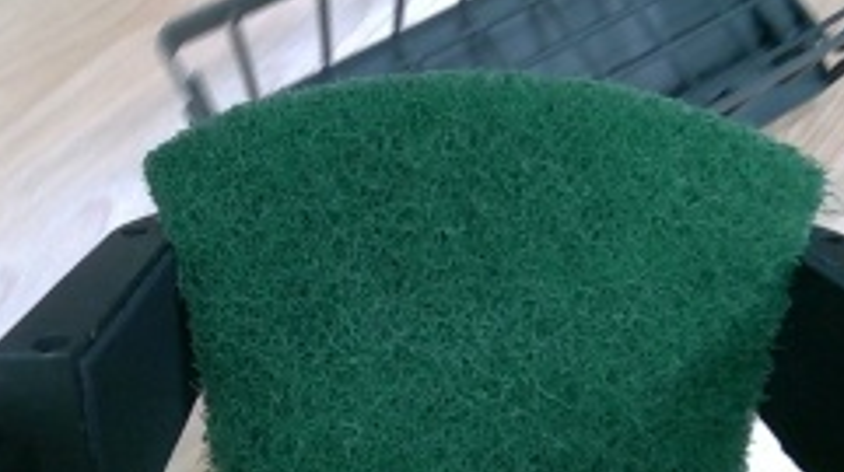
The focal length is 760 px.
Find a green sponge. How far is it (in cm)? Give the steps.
Location: (492, 249)
Opposite edges: (199, 349), (770, 355)
Size in the image = √((770 − 199)² + (355 − 349)²) = 571 px
Actual size ≈ 6.3 cm
Distance = focal length × actual size ÷ size in the image = 760 × 6.3 ÷ 571 = 8.4 cm
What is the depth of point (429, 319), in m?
0.080
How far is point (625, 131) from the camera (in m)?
0.079
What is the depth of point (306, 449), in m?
0.081
